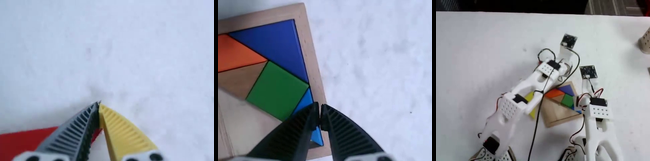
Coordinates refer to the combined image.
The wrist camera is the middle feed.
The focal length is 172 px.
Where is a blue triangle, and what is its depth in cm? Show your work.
Location: (273, 41)
Endpoints: (268, 59), (292, 19)
Size in the image = √((292 − 268)² + (59 − 19)²) = 47 px
True size ≈ 3.5 cm
Distance from the camera = focal length × true size ÷ size in the image = 172 × 3.5 ÷ 47 = 12.8 cm
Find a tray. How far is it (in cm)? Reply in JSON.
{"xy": [311, 70], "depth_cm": 13.8}
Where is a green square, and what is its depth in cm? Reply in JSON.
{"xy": [277, 89], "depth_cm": 13.7}
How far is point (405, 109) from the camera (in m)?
0.151
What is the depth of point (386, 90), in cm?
14.8
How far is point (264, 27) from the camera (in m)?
0.131
